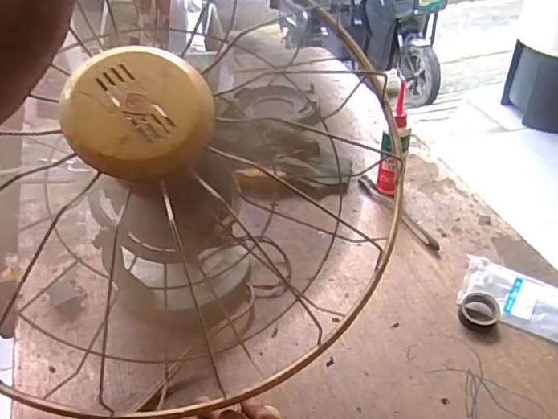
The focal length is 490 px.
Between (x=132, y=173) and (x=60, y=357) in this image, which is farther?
(x=60, y=357)

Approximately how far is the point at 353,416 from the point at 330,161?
17.77 inches

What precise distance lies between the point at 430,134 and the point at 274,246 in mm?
1977

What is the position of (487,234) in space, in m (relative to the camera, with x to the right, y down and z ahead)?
(0.295, 0.038, 0.672)

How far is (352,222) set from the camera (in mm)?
707

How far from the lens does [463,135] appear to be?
2320 millimetres

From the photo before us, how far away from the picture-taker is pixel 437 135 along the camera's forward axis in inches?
94.50

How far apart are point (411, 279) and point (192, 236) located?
0.28 m

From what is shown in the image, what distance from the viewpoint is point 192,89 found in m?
0.40

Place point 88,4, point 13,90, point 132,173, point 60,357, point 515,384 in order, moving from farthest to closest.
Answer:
1. point 88,4
2. point 60,357
3. point 515,384
4. point 132,173
5. point 13,90

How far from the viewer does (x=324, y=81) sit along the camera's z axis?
0.99 metres

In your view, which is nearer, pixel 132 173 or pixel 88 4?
pixel 132 173

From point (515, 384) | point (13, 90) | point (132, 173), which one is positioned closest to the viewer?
point (13, 90)

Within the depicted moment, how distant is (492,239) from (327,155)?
29.4 centimetres

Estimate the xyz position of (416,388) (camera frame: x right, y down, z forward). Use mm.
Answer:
(143, 185, 478)

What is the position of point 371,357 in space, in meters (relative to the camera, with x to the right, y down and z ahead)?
(0.102, 0.163, 0.514)

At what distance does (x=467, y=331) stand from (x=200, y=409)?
0.32 m

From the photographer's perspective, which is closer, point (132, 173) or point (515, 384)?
point (132, 173)

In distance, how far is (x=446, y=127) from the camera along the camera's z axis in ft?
8.03

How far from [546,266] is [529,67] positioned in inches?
76.29

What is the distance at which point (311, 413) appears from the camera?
0.46 m

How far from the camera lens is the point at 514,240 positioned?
66.0cm

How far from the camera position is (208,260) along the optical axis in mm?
607
